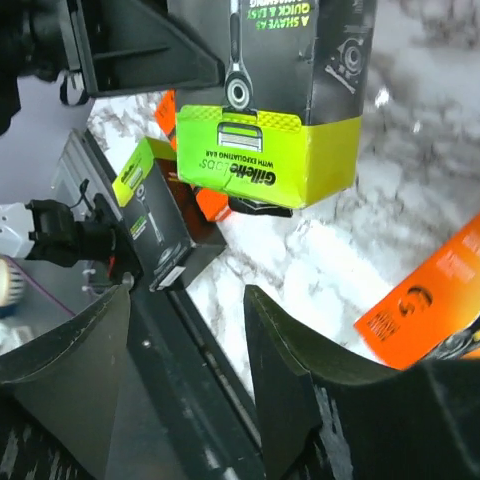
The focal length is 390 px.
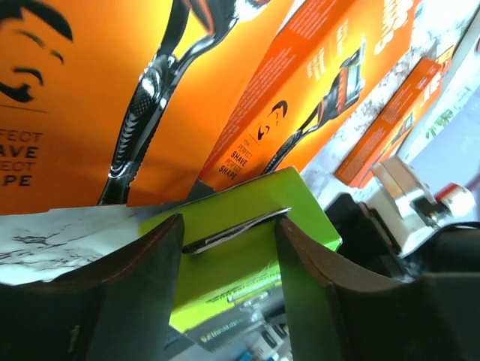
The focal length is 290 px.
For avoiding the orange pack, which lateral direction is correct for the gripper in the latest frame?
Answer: left
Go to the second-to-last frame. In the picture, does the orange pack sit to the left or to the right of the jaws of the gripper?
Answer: right
